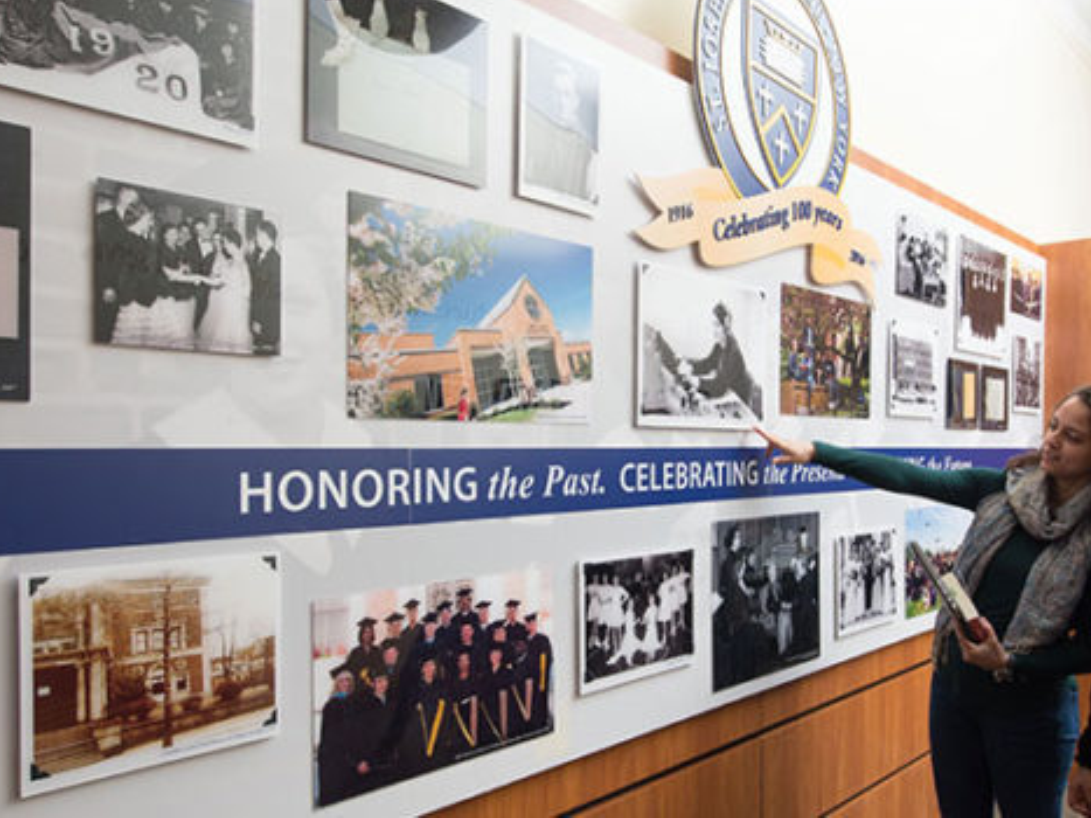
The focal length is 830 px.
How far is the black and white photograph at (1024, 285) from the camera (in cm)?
353.1
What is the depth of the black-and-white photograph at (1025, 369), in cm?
355.1
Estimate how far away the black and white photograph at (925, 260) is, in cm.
277.9
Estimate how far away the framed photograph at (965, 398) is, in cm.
304.5
